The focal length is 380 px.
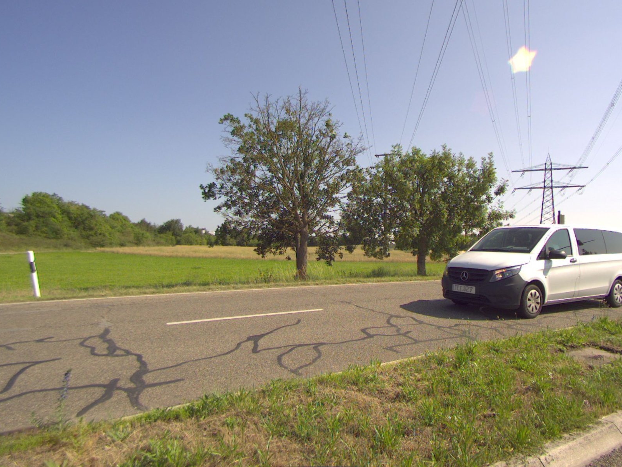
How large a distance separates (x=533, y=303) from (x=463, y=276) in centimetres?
145

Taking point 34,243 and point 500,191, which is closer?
point 500,191

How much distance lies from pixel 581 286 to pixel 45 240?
72.3 metres

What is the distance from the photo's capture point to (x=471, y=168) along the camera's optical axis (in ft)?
53.4

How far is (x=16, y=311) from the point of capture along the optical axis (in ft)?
23.2

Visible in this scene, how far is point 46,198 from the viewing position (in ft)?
232

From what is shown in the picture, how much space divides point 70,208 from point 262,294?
79.4 metres

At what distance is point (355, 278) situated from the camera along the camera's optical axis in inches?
504

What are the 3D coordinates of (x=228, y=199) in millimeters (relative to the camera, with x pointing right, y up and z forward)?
(-3412, 1386, 16149)

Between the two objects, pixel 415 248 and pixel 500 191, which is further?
pixel 415 248

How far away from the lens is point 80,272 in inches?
859

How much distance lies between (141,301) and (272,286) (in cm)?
349

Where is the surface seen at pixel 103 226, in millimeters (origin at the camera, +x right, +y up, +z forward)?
(-41163, 1386, 77909)

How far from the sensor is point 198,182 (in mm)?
15572

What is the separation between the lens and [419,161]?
53.6 feet

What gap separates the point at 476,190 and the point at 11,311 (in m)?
17.1

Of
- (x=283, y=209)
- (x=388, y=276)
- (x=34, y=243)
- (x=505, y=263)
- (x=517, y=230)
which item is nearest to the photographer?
(x=505, y=263)

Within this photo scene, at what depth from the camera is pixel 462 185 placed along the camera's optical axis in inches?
702

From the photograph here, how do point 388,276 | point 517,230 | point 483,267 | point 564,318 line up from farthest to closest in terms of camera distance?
point 388,276, point 517,230, point 483,267, point 564,318

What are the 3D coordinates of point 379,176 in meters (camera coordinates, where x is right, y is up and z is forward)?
(3.16, 2.51, 17.45)

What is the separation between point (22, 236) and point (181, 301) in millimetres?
65206

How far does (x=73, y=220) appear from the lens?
76252 millimetres

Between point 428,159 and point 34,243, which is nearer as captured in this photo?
point 428,159
